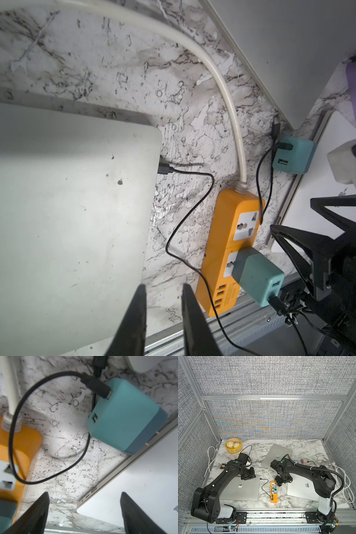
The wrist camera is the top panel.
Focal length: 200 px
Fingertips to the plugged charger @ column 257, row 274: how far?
About 16.8 centimetres straight-line.
